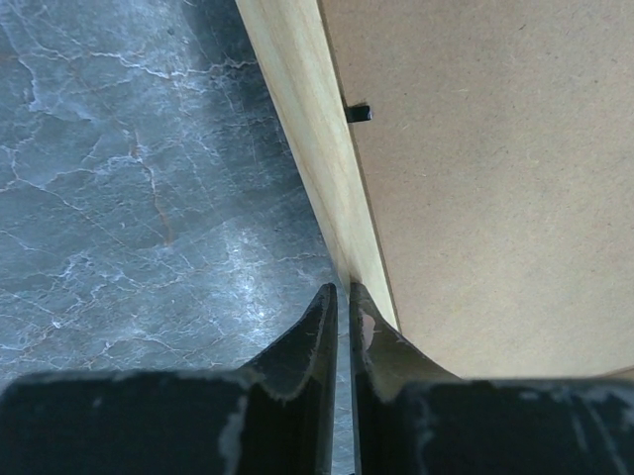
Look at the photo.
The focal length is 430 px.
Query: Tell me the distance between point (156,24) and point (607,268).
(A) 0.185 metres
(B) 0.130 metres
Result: A
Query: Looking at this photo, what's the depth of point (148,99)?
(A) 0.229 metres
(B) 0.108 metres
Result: B
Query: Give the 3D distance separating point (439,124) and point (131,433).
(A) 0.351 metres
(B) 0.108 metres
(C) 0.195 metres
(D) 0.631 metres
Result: B
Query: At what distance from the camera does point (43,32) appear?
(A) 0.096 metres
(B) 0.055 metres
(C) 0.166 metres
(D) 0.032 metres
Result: A
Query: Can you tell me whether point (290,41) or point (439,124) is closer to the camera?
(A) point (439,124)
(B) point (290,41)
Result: B
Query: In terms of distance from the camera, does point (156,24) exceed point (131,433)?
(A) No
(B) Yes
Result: B
